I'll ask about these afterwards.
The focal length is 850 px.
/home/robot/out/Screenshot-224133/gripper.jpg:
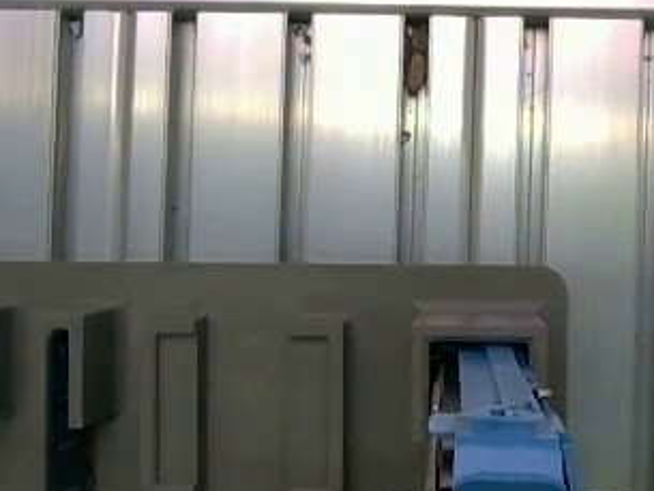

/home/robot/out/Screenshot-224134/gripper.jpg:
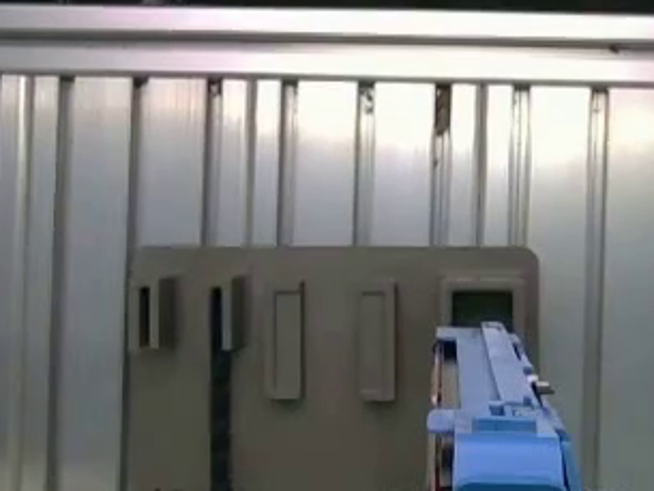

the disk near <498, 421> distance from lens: 15cm.
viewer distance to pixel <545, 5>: 123cm.
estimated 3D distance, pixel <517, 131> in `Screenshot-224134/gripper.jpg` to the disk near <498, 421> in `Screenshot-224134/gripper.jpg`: 30cm.
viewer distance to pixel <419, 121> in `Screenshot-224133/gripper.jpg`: 29cm.
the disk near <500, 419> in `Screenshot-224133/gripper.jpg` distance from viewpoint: 15cm.
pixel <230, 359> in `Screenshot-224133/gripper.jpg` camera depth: 29cm.
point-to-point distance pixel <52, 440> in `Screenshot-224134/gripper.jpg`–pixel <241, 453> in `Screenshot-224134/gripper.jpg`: 11cm.
